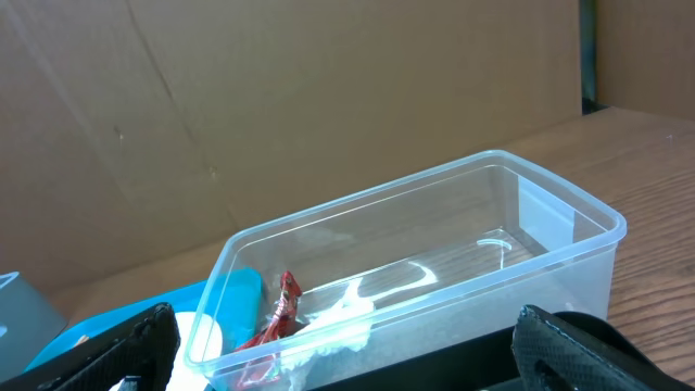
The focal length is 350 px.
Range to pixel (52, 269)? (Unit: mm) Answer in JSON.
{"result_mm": 626}

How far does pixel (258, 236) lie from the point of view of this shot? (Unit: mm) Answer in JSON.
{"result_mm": 389}

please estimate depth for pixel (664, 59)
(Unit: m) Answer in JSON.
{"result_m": 0.522}

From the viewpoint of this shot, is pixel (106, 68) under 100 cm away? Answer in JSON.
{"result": true}

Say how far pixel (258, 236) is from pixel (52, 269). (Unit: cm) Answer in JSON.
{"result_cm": 49.9}

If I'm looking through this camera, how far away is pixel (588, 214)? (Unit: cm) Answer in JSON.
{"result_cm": 25.9}

